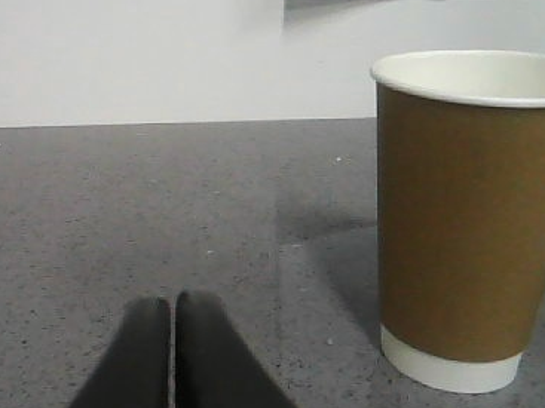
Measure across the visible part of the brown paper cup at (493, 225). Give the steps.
Physical span ≈ 14.6 cm
Edge pixels: (488, 53), (499, 388)
Span in the image = √((499 - 488)² + (388 - 53)²) = 335 px
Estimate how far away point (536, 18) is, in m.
0.686
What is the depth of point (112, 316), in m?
0.361
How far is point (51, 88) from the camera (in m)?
0.671
